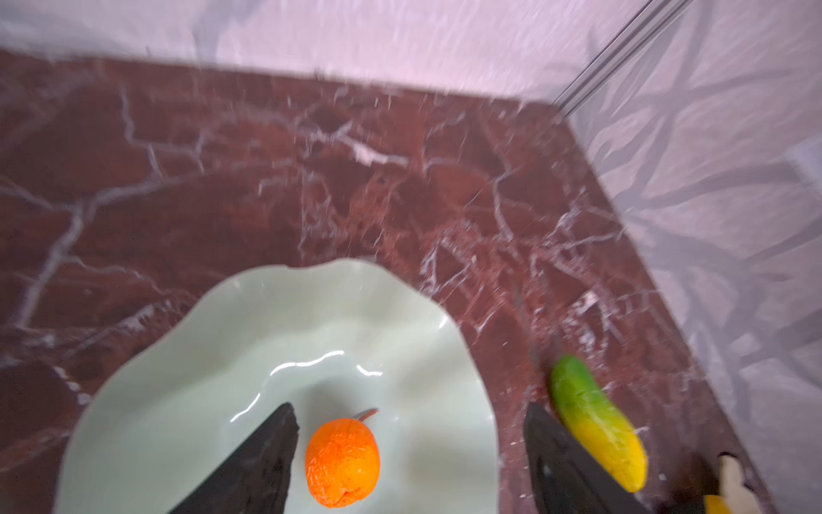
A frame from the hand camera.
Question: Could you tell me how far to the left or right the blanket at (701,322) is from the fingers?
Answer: Not in frame

Question: Figure out whether the ball at (343,463) lies left or right of the hand.
Answer: Left

